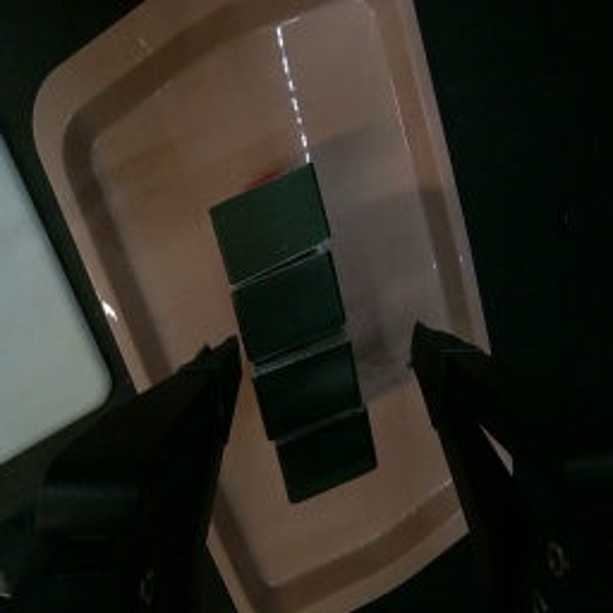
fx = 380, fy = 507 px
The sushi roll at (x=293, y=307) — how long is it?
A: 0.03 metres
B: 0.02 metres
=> A
